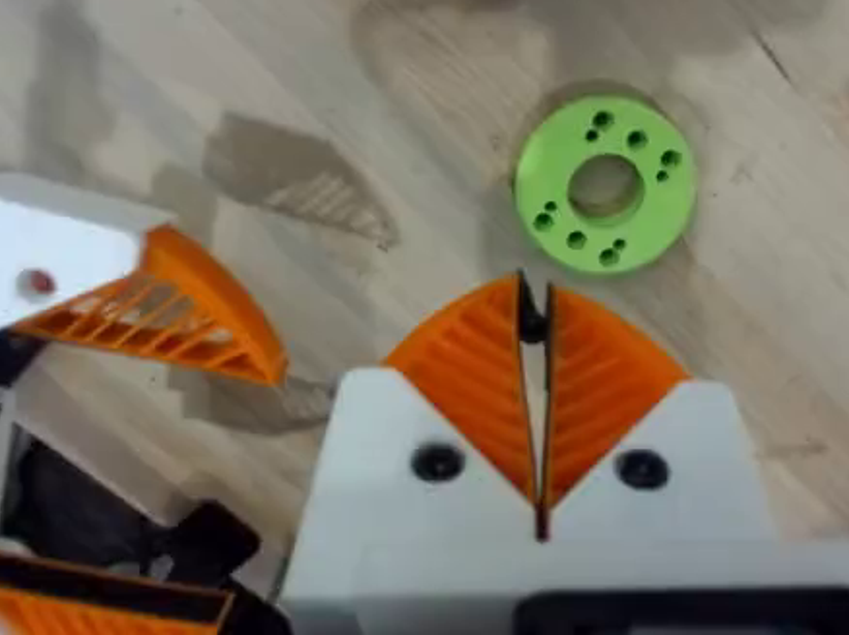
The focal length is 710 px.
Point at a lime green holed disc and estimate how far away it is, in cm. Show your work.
Location: (603, 124)
Opposite edges: (542, 247), (670, 120)
Size in the image = sqrt((670 - 542)**2 + (247 - 120)**2) = 180 px
Actual size ~ 8.7 cm
Depth = focal length * actual size / size in the image = 710 * 8.7 / 180 = 34.3 cm
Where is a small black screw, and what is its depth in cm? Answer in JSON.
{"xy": [642, 469], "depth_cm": 11.5}
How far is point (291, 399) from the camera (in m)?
0.414
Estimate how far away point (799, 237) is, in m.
0.374
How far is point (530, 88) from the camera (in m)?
0.348
